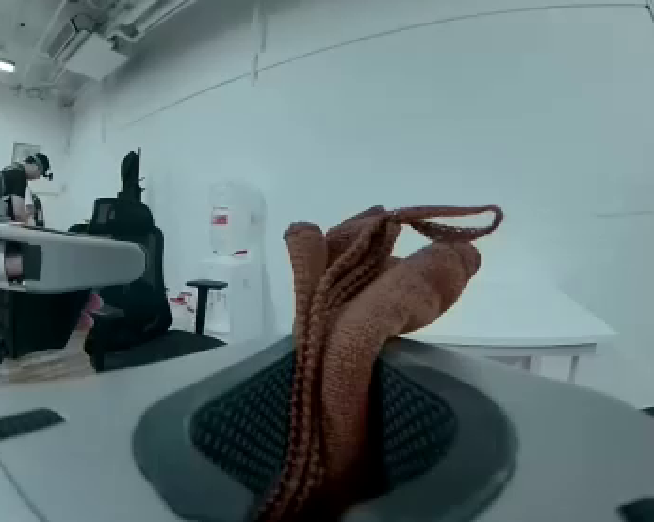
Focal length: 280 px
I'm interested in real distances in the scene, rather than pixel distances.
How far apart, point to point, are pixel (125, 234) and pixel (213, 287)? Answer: 1.7 ft
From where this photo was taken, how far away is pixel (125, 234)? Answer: 4.3 ft
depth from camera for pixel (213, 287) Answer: 4.6 ft
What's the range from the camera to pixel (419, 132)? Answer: 4.3 ft
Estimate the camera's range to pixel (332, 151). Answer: 5.0 ft
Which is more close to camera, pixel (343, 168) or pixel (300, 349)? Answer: Pixel (300, 349)
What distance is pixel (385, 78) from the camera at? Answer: 4.4 ft
